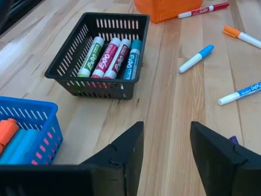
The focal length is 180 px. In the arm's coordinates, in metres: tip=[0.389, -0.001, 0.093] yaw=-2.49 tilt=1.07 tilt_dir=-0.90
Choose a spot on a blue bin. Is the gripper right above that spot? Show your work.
Blue bin: pixel (15, 136)
Where the gripper would land: (166, 180)
Error right in the image ≈ -0.165 m
Error up in the image ≈ 0.039 m
Image right, in the arm's axes = (cos(yaw), sin(yaw)) = (cos(-2.49), sin(-2.49)) = (-0.795, -0.606)
Image up, in the arm's axes = (-sin(yaw), cos(yaw)) = (0.606, -0.795)
Move = error right × image right + error up × image up = -0.165 × (-0.795, -0.606) + 0.039 × (0.606, -0.795) = (0.155, 0.069) m
Goal = tip + move = (0.389, -0.001) + (0.155, 0.069) = (0.544, 0.068) m
Distance to move = √(0.155² + 0.069²) = 0.170 m
Lined up (within 0.02 m)? 0.170 ≥ 0.02, so no
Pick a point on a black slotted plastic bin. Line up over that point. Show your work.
Black slotted plastic bin: pixel (99, 54)
Where the gripper would land: (166, 180)
Error right in the image ≈ -0.103 m
Error up in the image ≈ 0.199 m
Image right, in the arm's axes = (cos(yaw), sin(yaw)) = (cos(-2.49), sin(-2.49)) = (-0.795, -0.606)
Image up, in the arm's axes = (-sin(yaw), cos(yaw)) = (0.606, -0.795)
Move = error right × image right + error up × image up = -0.103 × (-0.795, -0.606) + 0.199 × (0.606, -0.795) = (0.202, -0.096) m
Goal = tip + move = (0.389, -0.001) + (0.202, -0.096) = (0.591, -0.097) m
Distance to move = √(0.202² + (-0.096)²) = 0.224 m
Already lined up (within 0.02 m)? 0.224 ≥ 0.02, so no
